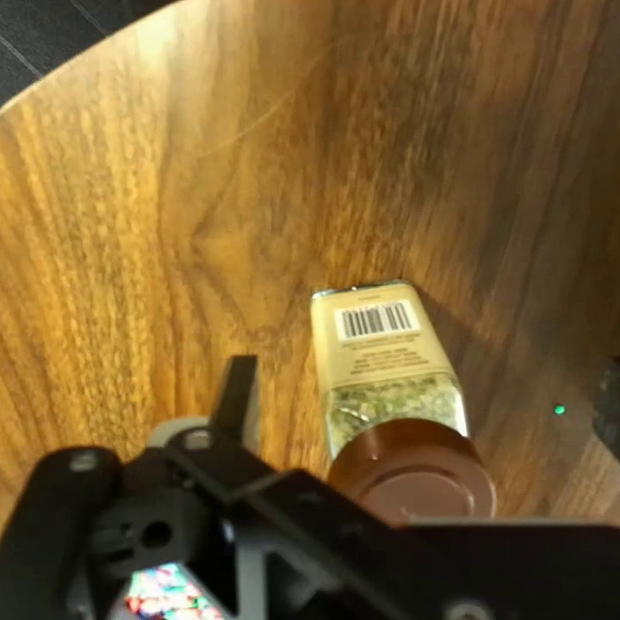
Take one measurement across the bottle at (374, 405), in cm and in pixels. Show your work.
Actual size: about 4.1 cm
Edges: (322, 411), (462, 397)
Apparent size = sqrt((462 - 322)^2 + (411 - 397)^2) = 141 px
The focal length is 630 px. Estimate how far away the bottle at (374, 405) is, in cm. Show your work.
Distance = focal length * actual size / apparent size = 630 * 4.1 / 141 = 18.3 cm
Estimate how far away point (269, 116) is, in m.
0.23
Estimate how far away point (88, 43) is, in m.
1.17
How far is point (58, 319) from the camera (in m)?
0.26
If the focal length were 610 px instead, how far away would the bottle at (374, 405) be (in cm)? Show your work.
Distance = focal length * actual size / apparent size = 610 * 4.1 / 141 = 17.7 cm
